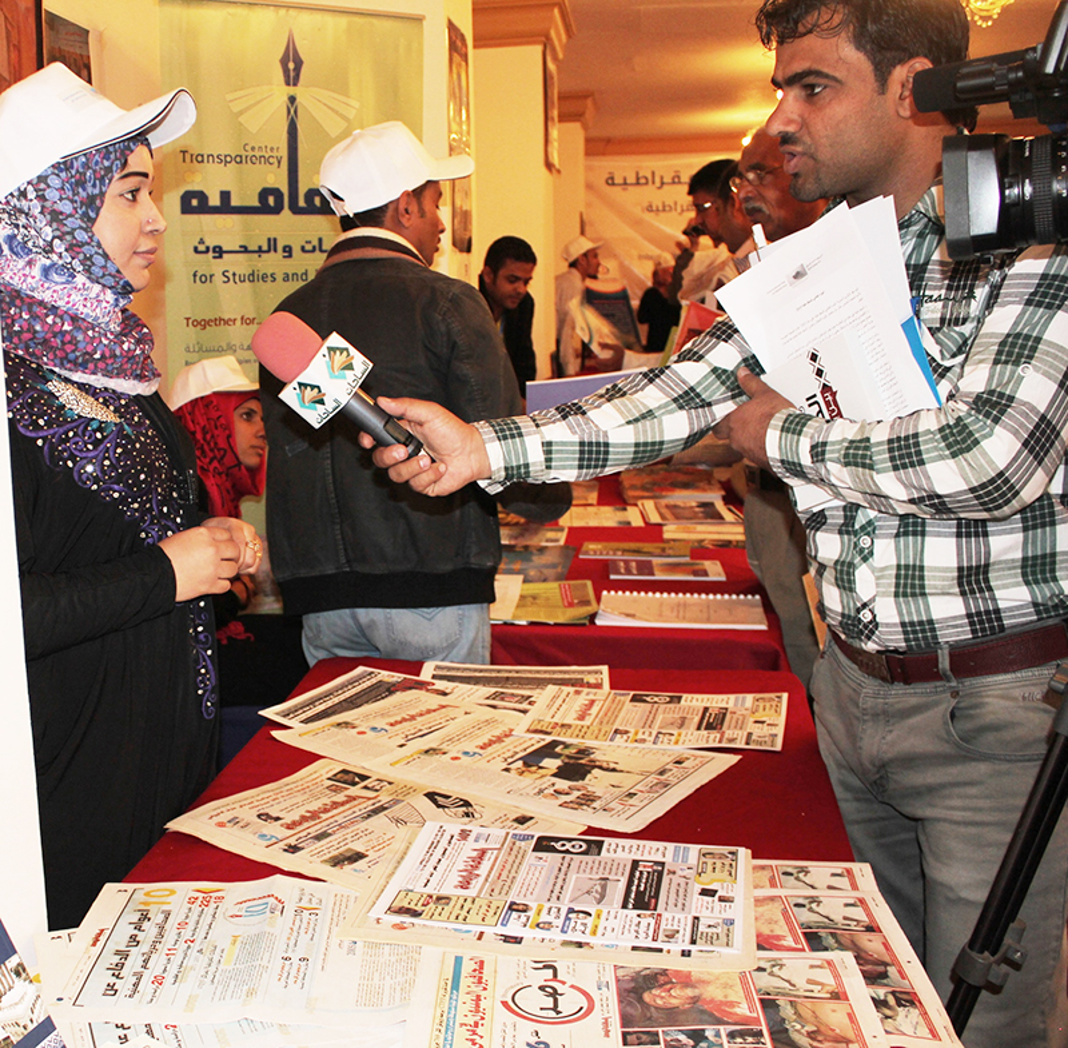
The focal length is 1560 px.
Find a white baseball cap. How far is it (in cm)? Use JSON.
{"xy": [382, 167], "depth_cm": 272.2}
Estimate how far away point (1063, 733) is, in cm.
156.8
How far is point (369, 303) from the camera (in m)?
2.587
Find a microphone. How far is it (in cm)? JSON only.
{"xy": [325, 378], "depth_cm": 180.7}
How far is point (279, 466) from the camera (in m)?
2.674
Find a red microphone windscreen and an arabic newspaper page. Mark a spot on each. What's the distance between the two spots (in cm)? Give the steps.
Red microphone windscreen: at (285, 345), depth ≈ 186.7 cm
Arabic newspaper page: at (511, 762), depth ≈ 193.0 cm
Difference across the image ≈ 57.8 cm
Depth difference = 193.0 − 186.7 = 6.3 cm
Total distance = √(difference across the image² + depth difference²) = √(57.8² + 6.3²) = 58.1 cm
